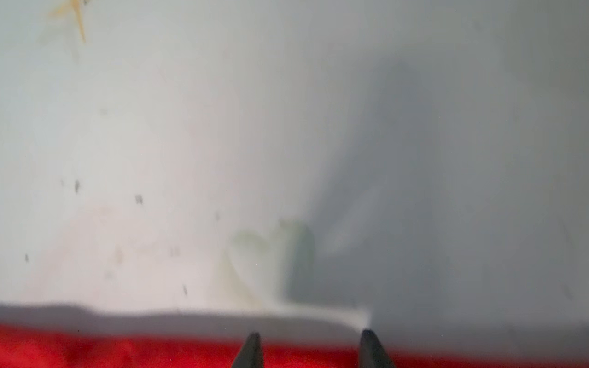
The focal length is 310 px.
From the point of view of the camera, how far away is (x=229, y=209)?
0.115 m

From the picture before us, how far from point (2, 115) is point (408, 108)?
18.7cm

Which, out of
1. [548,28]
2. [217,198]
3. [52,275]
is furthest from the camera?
[52,275]

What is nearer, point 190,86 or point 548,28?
point 548,28

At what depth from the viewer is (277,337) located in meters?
0.112

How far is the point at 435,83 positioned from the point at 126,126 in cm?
11.8

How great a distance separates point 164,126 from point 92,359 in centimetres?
9.8

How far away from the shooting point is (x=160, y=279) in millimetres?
127

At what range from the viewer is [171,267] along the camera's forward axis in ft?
0.410

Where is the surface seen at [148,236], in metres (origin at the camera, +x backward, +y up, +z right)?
(-0.128, -0.020, -0.058)

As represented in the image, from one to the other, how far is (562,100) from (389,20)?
0.170ft

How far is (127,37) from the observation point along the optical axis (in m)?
0.126

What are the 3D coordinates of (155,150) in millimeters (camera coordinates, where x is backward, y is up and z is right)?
(-124, 13, -55)

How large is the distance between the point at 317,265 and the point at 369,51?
0.222 ft

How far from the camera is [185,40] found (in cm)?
11.7

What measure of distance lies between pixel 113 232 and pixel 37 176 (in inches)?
1.98

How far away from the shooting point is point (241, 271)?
0.378 feet

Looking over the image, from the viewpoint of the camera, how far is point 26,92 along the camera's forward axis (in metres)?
0.146

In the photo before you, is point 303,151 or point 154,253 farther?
point 154,253

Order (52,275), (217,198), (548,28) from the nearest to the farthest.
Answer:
(548,28)
(217,198)
(52,275)

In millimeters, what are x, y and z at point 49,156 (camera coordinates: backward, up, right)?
(-143, 12, -111)

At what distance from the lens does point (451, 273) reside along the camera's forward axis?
9.3 centimetres

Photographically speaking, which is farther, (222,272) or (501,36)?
(222,272)
